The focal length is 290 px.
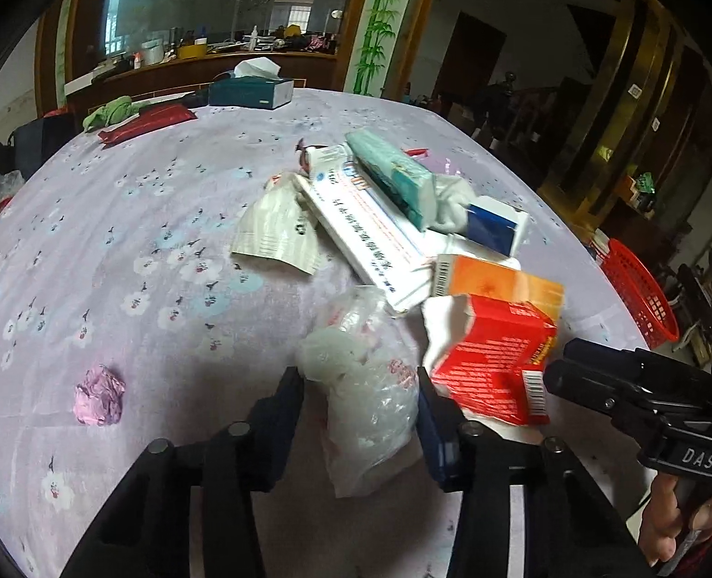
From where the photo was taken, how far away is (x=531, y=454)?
0.203 ft

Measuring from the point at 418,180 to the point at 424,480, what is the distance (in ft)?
0.509

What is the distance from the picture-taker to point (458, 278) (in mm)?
145

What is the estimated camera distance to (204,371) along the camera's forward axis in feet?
0.401

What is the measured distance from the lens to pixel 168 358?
121mm

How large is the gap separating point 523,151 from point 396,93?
2444 millimetres

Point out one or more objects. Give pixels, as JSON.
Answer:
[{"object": "clear plastic bag", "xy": [362, 390]}]

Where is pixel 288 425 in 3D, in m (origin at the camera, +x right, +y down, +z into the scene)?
(-0.023, 0.046, 0.086)

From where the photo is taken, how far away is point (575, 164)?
144.1 centimetres

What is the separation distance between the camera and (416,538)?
8.4 cm

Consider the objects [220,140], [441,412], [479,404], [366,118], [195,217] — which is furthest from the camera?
[366,118]

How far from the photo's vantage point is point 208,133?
1.029 ft

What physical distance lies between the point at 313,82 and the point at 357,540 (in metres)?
1.206

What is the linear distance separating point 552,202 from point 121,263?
2.359 meters

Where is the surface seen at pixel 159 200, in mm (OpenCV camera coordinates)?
(-176, -82, 203)

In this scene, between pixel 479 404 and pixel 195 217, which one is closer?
pixel 479 404

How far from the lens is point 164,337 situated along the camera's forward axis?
127 mm

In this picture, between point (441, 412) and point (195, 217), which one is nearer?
point (441, 412)
